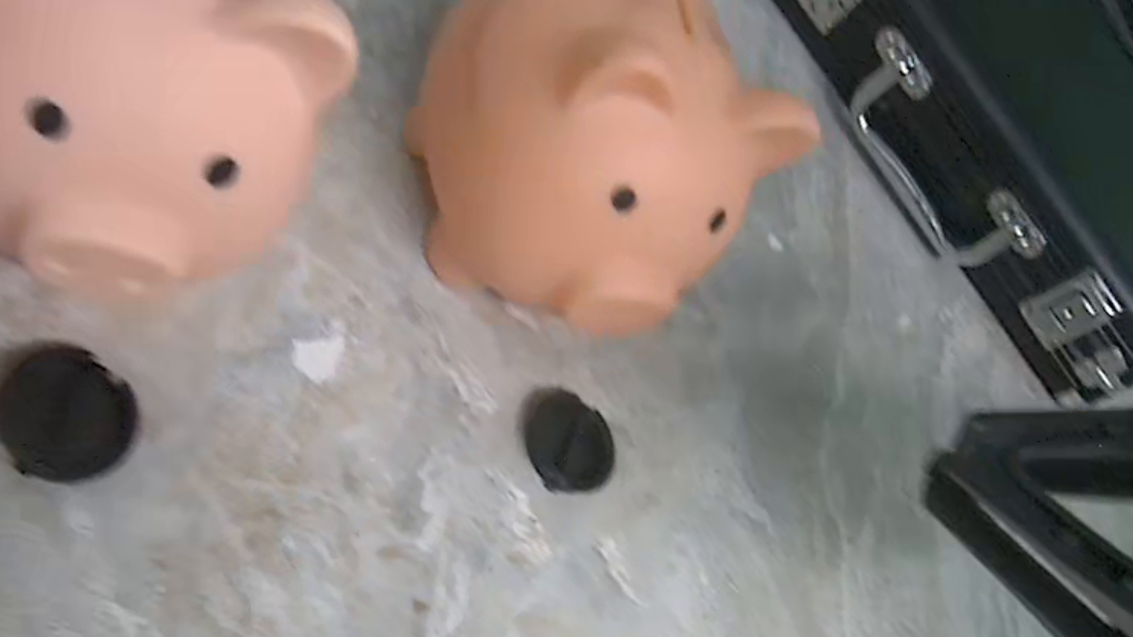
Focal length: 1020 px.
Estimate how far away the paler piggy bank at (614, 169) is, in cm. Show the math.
True span: about 10.9 cm
Edge pixels: (445, 21), (716, 258)
Apparent span = sqrt((716 - 445)^2 + (258 - 21)^2) = 360 px
Distance = focal length * true span / apparent span = 1020 * 10.9 / 360 = 30.9 cm
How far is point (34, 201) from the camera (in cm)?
22.8
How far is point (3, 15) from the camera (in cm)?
21.0
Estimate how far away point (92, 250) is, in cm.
23.3
